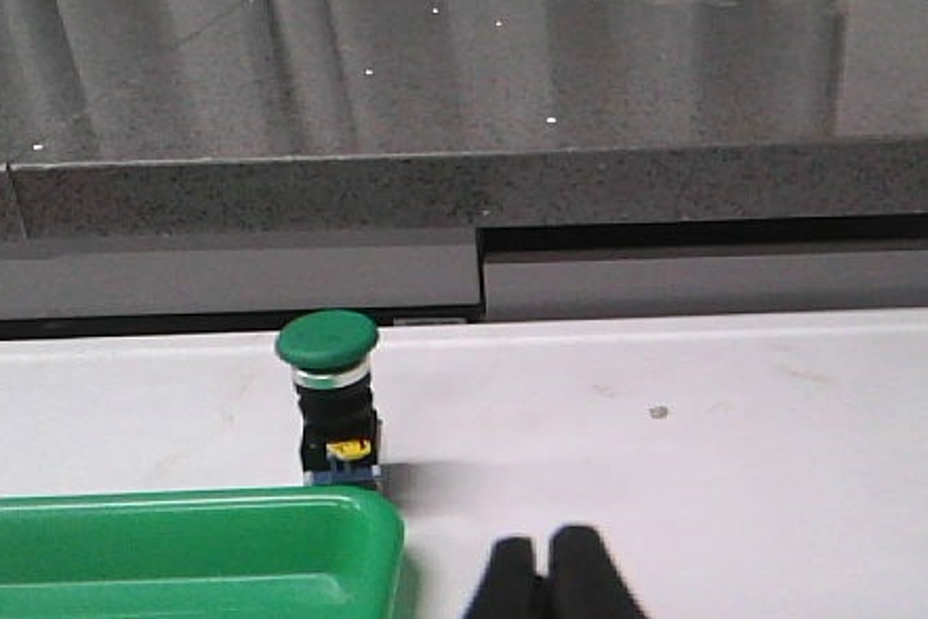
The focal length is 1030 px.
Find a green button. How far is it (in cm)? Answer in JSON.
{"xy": [329, 340], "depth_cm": 39.0}
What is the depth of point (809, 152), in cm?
50.6
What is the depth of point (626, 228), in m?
0.56
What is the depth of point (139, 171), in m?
0.51
